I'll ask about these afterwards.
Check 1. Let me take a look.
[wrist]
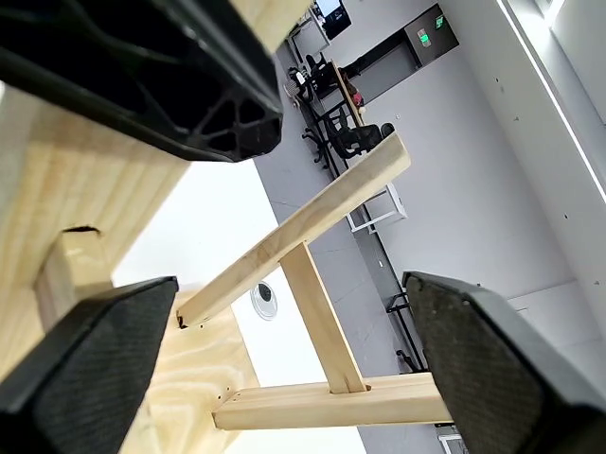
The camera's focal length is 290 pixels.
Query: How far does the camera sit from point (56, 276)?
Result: 9.2 centimetres.
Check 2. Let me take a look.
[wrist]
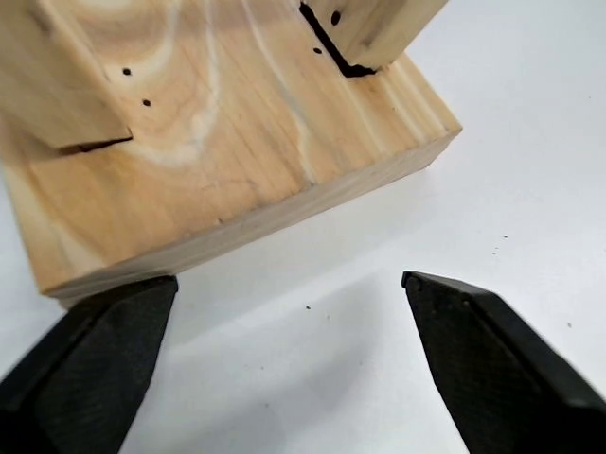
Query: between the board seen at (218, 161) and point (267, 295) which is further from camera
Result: Point (267, 295).
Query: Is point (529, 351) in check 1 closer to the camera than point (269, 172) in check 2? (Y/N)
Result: Y.
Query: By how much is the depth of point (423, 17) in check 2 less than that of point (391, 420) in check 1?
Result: 8.4 centimetres.
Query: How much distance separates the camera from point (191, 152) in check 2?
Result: 9.0 centimetres.
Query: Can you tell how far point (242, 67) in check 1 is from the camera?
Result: 5.9 centimetres.
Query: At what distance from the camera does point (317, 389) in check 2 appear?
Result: 10.3 centimetres.
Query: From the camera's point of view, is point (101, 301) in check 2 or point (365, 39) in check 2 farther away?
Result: Point (365, 39) in check 2.
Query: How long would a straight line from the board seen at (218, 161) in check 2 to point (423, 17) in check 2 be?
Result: 8.9 centimetres.
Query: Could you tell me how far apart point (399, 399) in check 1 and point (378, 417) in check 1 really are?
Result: 1.9 centimetres.
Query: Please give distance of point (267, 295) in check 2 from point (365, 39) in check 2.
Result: 10.2 centimetres.
